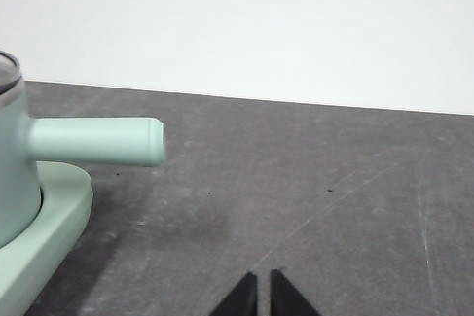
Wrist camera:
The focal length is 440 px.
<question>Actual length of the pot handle at <98, 139>, please. Report lengths in m. Just the number.</question>
<answer>0.078</answer>
